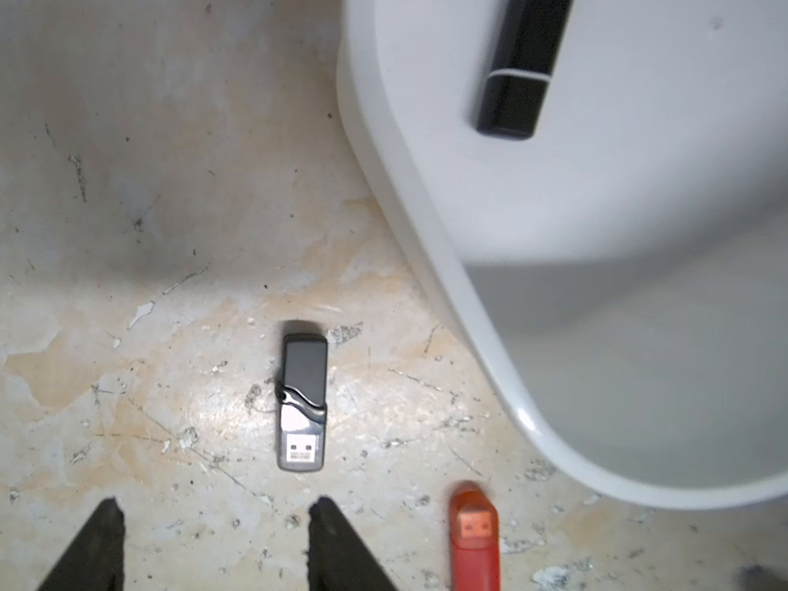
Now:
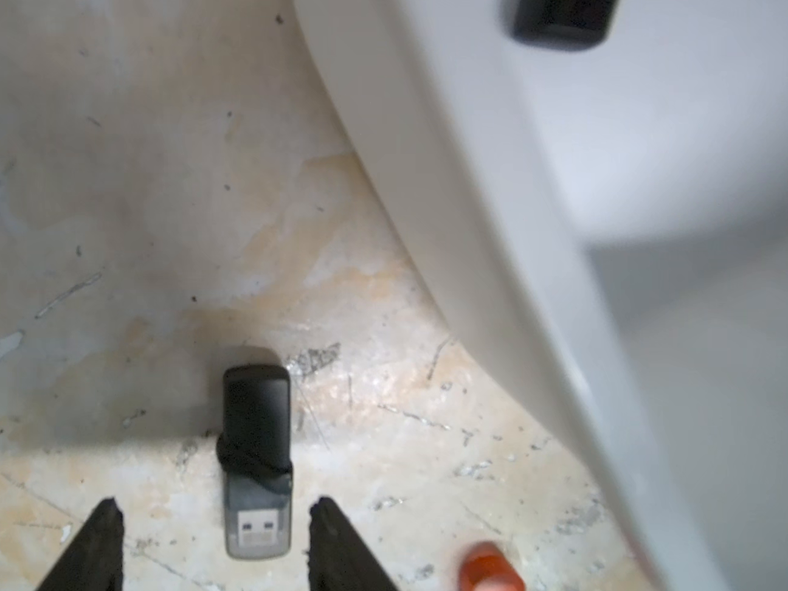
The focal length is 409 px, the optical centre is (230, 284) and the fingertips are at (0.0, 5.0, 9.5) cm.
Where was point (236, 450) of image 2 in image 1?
[287, 394]
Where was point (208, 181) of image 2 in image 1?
[280, 211]
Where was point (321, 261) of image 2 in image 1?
[352, 265]
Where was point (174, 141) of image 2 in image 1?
[260, 186]
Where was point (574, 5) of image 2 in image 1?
[511, 116]
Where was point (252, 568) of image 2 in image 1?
[294, 485]
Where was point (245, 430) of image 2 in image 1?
[295, 377]
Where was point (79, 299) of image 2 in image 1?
[191, 283]
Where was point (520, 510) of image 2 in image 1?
[495, 457]
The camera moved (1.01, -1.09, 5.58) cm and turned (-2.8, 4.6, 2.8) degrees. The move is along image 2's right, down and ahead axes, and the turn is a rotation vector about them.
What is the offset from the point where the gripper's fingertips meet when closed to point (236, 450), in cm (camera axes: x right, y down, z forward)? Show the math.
Match in image 1: (287, 394)
Lens distortion: small
Corrected for the turn = (287, 394) rotated by (2.8, -4.6, -2.8) degrees = (258, 370)
Shift in y = 370 − 450 = -80 px
Pixels from centre = 370 − 284 = 86 px
Depth = (focal length × move down − pixels from centre × move ahead) ÷ shift = (409 × (-1.09) − 86 × 5.58) ÷ (-80) = (-445.81 − 479.88) ÷ (-80) = -925.69 ÷ (-80) = 11.6 cm
Right of the camera ≈ 0.2 cm
Down from the camera ≈ 4.4 cm
Offset = (right, down, depth) − fingertips = (0.2, 4.4, 11.6) − (0.0, 5.0, 9.5) = (0.2, -0.6, 2.1) cm
Between the fingers? no
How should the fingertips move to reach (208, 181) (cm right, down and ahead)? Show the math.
Match in image 1: (280, 211)
Lens distortion: small
Corrected for the turn = (280, 211) rotated by (2.8, -4.6, -2.8) degrees = (243, 189)
Shift in x = 243 − 208 = 35 px
Pixels from centre = 243 − 230 = 13 px
Depth = (focal length × move right − pixels from centre × move ahead) ÷ shift = (409 × 1.01 − 13 × 5.58) ÷ 35 = (413.09 − 72.54) ÷ 35 = 340.55 ÷ 35 = 9.7 cm
Right of the camera = (x − centre x) × depth ÷ focal length = (208 − 230) × 9.7 ÷ 409 = -0.5 cm
Down from the camera = (y − centre y) × depth ÷ focal length = (181 − 284) × 9.7 ÷ 409 = -2.4 cm
Offset = (right, down, depth) − fingertips = (-0.5, -2.4, 9.7) − (0.0, 5.0, 9.5) = (-0.5, -7.4, 0.2) cm
Between the fingers? no
